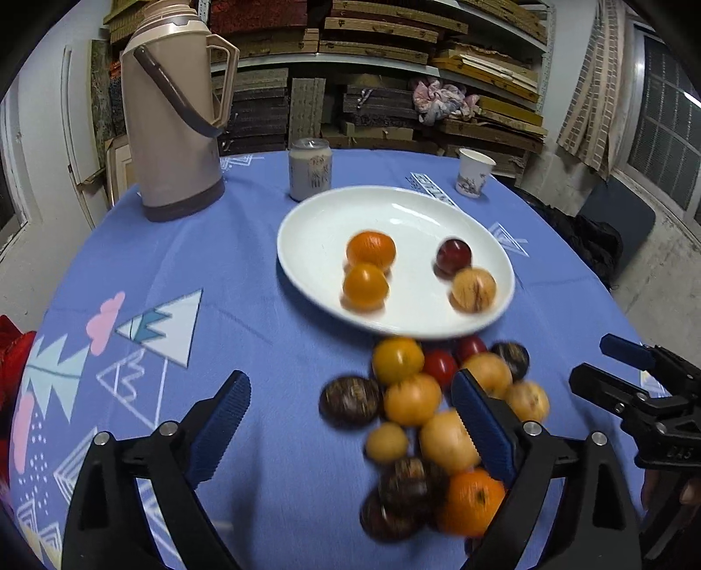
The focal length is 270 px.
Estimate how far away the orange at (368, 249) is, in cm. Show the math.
Actual size ≈ 4.6 cm
Opposite edges: (347, 245), (395, 254)
Size in pixels = √((395 - 347)² + (254 - 245)²) = 49 px
Distance from the camera = focal length · actual size / size in pixels = 270 · 4.6 / 49 = 25.3 cm
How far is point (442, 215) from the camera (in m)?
0.347
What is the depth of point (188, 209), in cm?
35.0
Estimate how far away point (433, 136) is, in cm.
123.4
